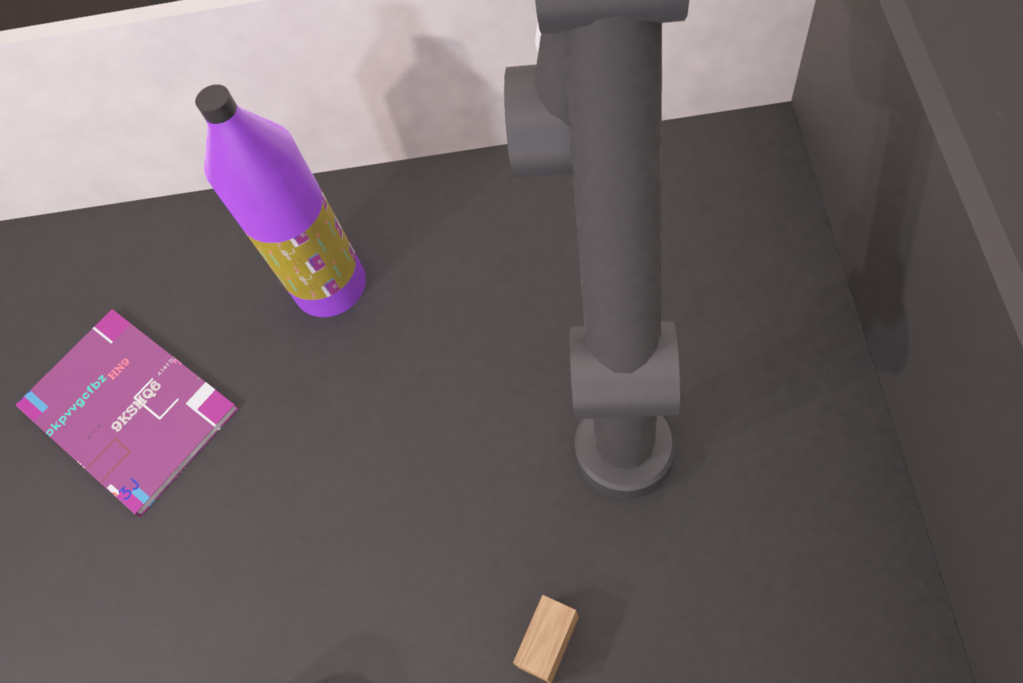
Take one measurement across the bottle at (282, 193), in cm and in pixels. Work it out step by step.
True size ≈ 8.5 cm
Opposite edges: (239, 225), (311, 172)
Size in the image = sqrt((311 - 239)^2 + (225 - 172)^2) = 89 px
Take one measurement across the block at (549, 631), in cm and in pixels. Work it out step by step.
True size ≈ 6.4 cm
Opposite edges: (531, 674), (561, 604)
Size in the image = sqrt((561 - 531)^2 + (674 - 604)^2) = 76 px
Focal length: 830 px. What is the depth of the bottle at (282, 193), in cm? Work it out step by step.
Distance = focal length * true size / size in the image = 830 * 8.5 / 89 = 79.3 cm
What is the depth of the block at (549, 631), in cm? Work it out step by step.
Distance = focal length * true size / size in the image = 830 * 6.4 / 76 = 69.9 cm
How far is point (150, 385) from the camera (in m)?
0.934
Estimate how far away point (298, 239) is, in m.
0.827
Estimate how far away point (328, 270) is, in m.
0.889
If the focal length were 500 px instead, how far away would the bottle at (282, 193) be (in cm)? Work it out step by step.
Distance = focal length * true size / size in the image = 500 * 8.5 / 89 = 47.8 cm
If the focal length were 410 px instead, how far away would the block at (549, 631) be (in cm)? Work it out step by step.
Distance = focal length * true size / size in the image = 410 * 6.4 / 76 = 34.5 cm
